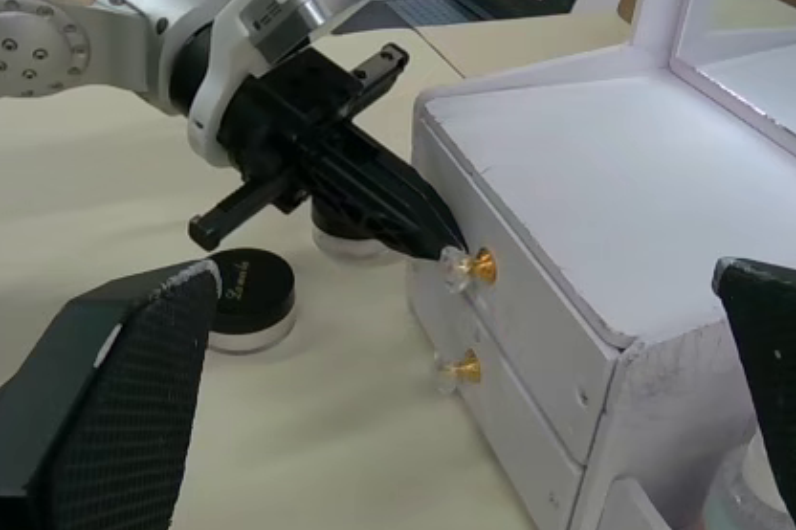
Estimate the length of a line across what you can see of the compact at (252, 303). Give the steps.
Real span ~ 5.3 cm
Endpoints: (252, 249), (252, 353)
Span in the image = 353 - 249 = 104 px
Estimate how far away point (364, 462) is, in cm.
31.2
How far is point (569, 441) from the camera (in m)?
0.245
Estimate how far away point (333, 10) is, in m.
0.254
